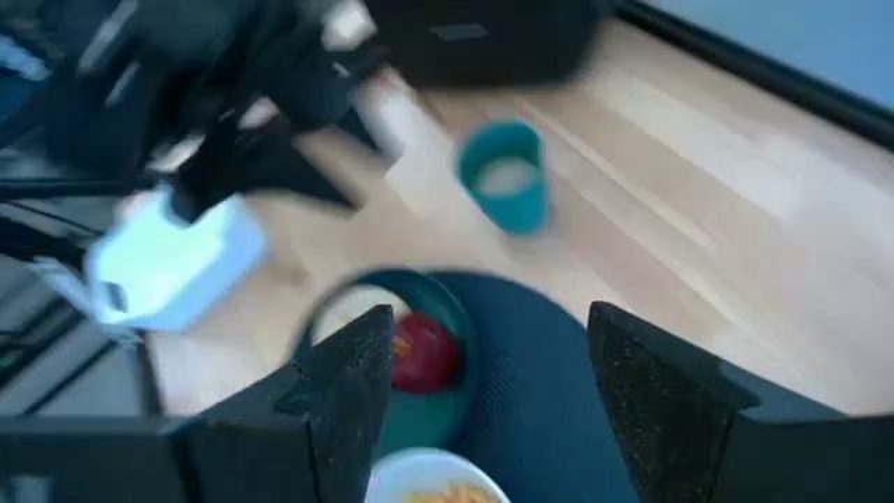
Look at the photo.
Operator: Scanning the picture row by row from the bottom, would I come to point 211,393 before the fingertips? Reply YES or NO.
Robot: YES
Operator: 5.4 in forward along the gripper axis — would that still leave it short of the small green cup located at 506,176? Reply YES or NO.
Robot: YES
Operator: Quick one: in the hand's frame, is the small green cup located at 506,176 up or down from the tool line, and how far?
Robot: down by 1.2 in
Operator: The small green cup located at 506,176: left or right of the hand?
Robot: right
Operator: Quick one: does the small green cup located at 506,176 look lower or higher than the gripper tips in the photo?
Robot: higher
